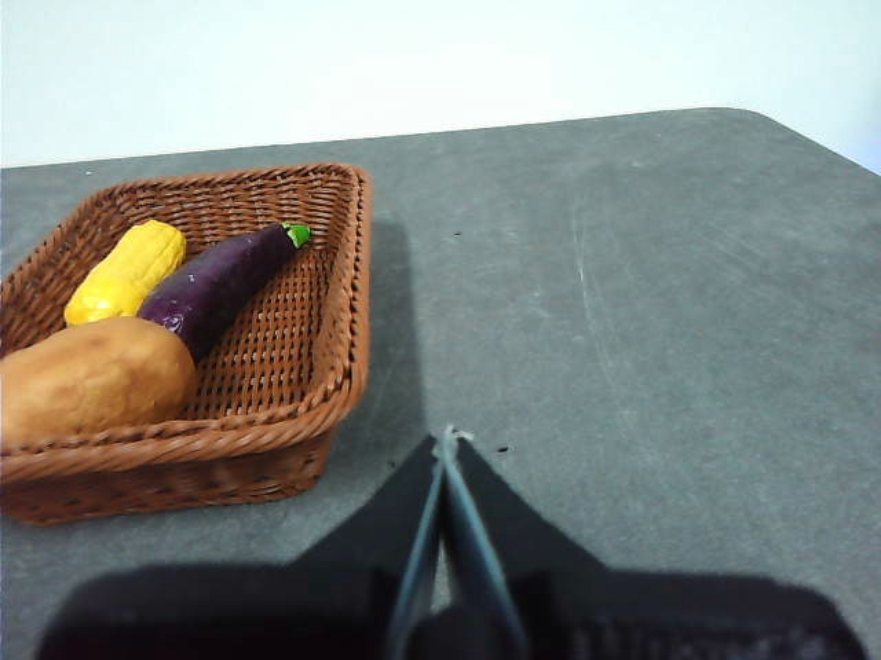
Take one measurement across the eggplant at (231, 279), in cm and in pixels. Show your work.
True size: about 3.6 cm
Edges: (201, 253), (251, 296)
Size in the image = sqrt((251 - 201)^2 + (296 - 253)^2) = 66 px
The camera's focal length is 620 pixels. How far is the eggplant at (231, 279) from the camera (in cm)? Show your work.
Depth = focal length * true size / size in the image = 620 * 3.6 / 66 = 33.8 cm
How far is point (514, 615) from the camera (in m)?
0.071
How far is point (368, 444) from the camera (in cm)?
30.1
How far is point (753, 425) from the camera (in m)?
0.297
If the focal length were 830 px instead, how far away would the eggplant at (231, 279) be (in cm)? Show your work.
Depth = focal length * true size / size in the image = 830 * 3.6 / 66 = 45.3 cm
